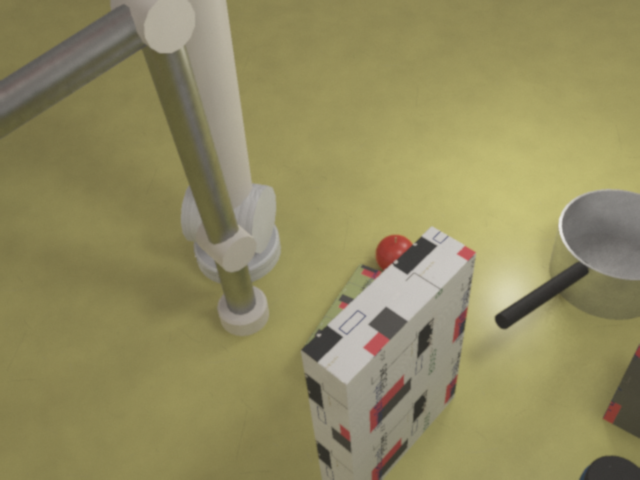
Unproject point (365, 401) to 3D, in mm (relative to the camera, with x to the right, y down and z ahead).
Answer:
(44, 157, 684)

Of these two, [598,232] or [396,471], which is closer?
[396,471]

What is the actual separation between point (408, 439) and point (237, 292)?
0.983 feet

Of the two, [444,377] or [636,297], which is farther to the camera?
[636,297]

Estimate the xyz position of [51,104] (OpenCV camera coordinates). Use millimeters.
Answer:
(-246, -124, 645)

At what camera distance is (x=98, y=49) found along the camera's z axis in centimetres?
63.4

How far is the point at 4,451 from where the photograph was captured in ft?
3.054

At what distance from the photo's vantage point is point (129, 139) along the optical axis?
1.340 meters

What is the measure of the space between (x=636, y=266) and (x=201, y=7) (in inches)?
28.59

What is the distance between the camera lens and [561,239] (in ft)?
3.233

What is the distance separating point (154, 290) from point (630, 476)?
70.4 centimetres

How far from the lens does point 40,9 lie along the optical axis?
66.34 inches

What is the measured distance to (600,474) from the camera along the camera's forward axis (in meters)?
0.722

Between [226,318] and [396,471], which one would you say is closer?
[396,471]

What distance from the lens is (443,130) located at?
1.295 metres

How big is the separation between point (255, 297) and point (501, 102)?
640 millimetres

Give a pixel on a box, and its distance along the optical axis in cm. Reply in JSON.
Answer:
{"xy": [389, 360], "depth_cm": 67.8}

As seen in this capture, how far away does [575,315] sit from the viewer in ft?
3.313
